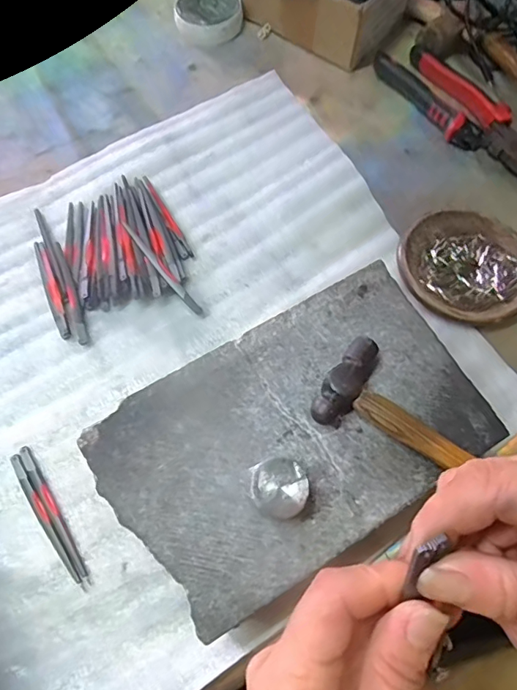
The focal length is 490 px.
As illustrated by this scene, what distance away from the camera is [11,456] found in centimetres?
36.0

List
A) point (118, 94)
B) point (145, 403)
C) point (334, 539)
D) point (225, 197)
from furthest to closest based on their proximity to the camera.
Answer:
point (118, 94)
point (225, 197)
point (145, 403)
point (334, 539)

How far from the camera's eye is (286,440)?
1.029ft

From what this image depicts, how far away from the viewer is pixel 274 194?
461 millimetres

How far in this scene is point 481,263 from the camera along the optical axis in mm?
431

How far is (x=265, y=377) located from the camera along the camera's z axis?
0.33m

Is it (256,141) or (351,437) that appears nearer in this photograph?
(351,437)

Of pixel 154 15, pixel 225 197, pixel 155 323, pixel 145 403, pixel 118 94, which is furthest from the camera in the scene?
pixel 154 15

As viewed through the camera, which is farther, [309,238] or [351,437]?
[309,238]

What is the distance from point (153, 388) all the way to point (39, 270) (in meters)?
0.18

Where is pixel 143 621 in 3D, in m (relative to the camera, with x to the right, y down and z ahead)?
(-0.076, 0.184, 0.323)

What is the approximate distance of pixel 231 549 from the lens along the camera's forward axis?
0.29 meters

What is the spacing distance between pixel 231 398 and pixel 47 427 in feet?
0.50

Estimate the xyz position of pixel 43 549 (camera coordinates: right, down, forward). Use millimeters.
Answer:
(-149, 142, 336)

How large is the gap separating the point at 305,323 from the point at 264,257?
11.1 cm

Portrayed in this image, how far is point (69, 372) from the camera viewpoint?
39.0 centimetres

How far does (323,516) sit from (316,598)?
0.11 meters

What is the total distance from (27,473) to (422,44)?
577 mm

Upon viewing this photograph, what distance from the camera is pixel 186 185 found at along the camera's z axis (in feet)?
1.55

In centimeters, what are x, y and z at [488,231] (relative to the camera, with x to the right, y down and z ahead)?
(20.6, -10.2, 44.1)

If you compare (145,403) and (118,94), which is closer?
(145,403)

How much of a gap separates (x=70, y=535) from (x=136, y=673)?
0.321ft

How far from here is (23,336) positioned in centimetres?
40.0
